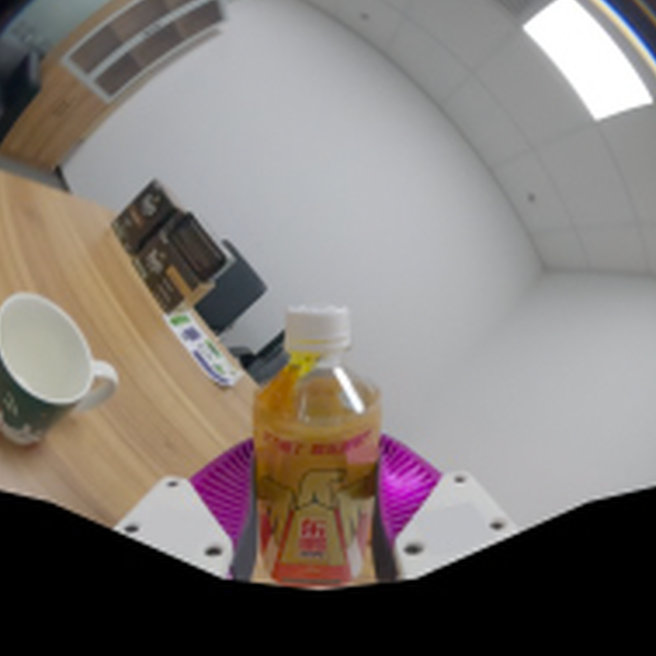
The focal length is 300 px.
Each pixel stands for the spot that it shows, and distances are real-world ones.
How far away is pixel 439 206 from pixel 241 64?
6.053 ft

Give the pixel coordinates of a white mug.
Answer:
[43, 366]

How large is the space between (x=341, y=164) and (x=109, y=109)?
1947 millimetres

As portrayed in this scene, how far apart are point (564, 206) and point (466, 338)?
1.26 meters

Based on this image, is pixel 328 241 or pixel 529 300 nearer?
pixel 328 241

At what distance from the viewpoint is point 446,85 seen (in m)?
1.51

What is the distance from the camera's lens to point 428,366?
6.810 ft

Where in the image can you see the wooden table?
[8,248]

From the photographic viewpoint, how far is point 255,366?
1.35 metres

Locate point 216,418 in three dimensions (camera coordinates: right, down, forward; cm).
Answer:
(-18.0, 14.9, 45.8)

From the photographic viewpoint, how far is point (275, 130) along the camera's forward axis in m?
1.67

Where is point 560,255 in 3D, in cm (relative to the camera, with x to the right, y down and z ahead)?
(188.1, -55.7, 183.7)

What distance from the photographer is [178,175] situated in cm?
163.1

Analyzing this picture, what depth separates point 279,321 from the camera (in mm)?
1886

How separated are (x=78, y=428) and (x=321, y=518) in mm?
242

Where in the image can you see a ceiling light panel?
(588, 53)

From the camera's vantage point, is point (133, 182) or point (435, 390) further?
point (435, 390)

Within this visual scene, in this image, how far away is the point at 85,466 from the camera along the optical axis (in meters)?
0.17

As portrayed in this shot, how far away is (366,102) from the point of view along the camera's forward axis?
5.604ft

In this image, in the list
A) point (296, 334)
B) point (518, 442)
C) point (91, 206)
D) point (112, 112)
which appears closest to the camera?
point (296, 334)
